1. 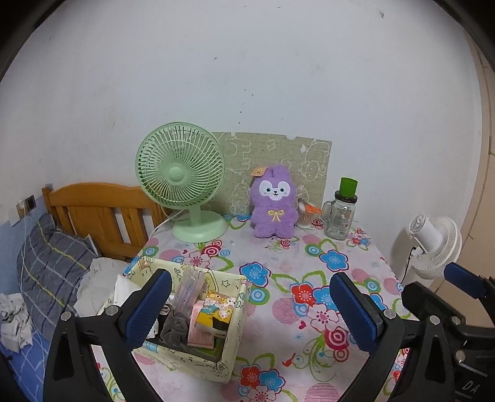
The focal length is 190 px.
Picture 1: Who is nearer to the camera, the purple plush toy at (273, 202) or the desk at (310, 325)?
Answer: the desk
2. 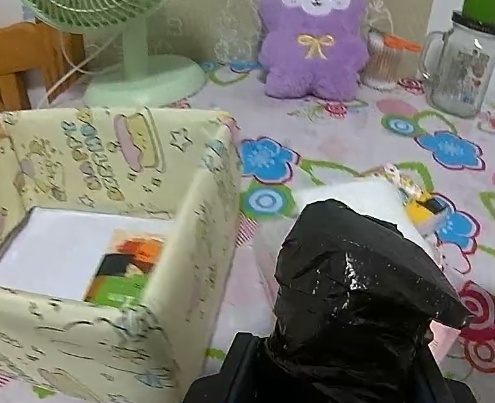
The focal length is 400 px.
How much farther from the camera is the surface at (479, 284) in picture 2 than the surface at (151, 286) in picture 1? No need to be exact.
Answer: 148 mm
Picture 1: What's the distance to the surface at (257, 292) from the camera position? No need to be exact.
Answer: ~348 mm
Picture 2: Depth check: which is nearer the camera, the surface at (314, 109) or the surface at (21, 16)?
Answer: the surface at (314, 109)
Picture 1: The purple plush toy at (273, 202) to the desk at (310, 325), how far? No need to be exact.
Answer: ~316 mm
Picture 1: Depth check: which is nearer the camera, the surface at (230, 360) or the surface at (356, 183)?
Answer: the surface at (230, 360)
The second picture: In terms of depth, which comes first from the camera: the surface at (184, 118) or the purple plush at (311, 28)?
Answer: the surface at (184, 118)
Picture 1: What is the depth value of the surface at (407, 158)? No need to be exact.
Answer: ~475 mm
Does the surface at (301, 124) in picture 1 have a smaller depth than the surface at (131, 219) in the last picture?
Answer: no
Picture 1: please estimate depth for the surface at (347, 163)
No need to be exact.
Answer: ~539 mm
